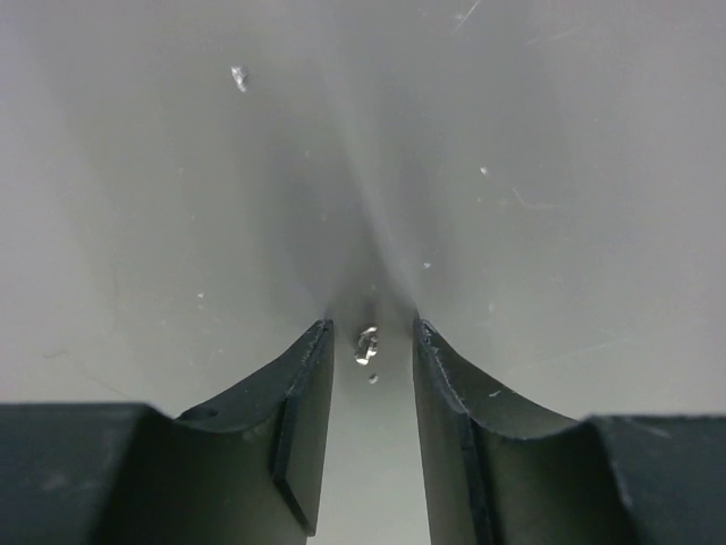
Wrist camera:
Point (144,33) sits 4.9 in from the camera.
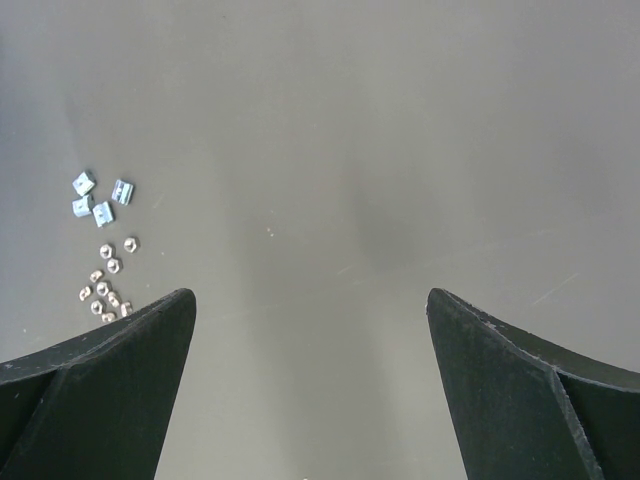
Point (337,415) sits 12.1 in from the camera.
